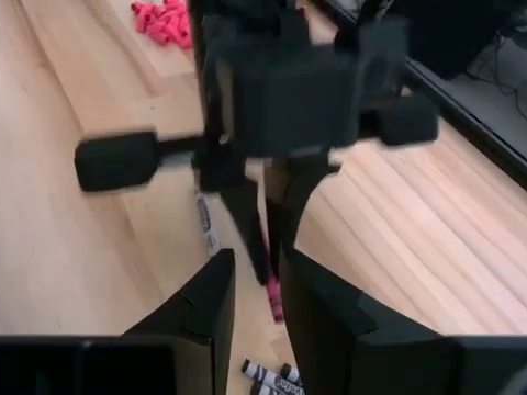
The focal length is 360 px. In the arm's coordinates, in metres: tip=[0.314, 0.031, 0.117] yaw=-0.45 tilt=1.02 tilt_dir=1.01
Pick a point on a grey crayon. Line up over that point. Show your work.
Grey crayon: pixel (255, 371)
Going straight down, the gripper lands at: (207, 363)
Error right in the picture: about 0.028 m
Error up in the picture: about -0.004 m
Picture right, in the arm's axes = (cos(yaw), sin(yaw)) = (cos(-0.45), sin(-0.45)) = (0.900, -0.435)
Picture up, in the arm's axes = (-sin(yaw), cos(yaw)) = (0.435, 0.900)
Move = error right * picture right + error up * picture up = 0.028 * (0.900, -0.435) + (-0.004) * (0.435, 0.900) = (0.023, -0.016) m
Goal = tip + move = (0.314, 0.031) + (0.023, -0.016) = (0.337, 0.015) m
Distance to move = sqrt(0.023^2 + (-0.016)^2) = 0.028 m
Lined up before moving (within 0.02 m)? 0.028 >= 0.02, so no
